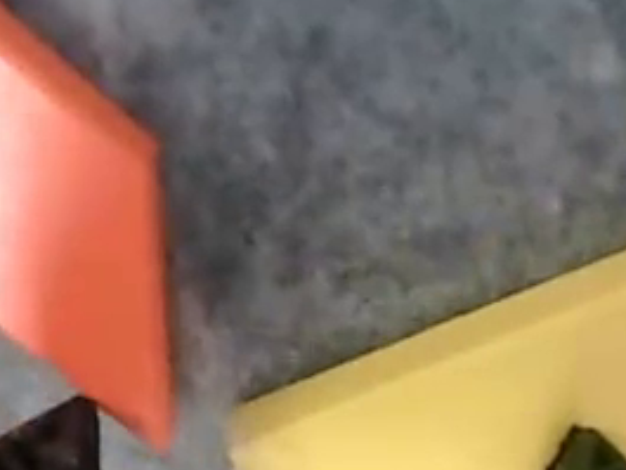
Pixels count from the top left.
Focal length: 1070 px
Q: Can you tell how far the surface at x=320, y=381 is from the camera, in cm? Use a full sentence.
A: In this image, the depth of the surface at x=320, y=381 is roughly 12.6 cm.
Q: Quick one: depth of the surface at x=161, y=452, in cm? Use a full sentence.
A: Along the camera's viewing axis, the surface at x=161, y=452 is 13.0 cm out.
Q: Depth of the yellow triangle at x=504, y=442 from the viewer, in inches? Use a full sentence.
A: The depth of the yellow triangle at x=504, y=442 is 5.0 in.
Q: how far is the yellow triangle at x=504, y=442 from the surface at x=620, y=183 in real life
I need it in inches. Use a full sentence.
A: The surface at x=620, y=183 and the yellow triangle at x=504, y=442 are 1.3 in apart.
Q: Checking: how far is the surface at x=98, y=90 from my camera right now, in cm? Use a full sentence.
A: The surface at x=98, y=90 is at a depth of 11.2 cm.
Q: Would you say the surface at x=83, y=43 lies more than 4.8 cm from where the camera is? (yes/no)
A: Yes.
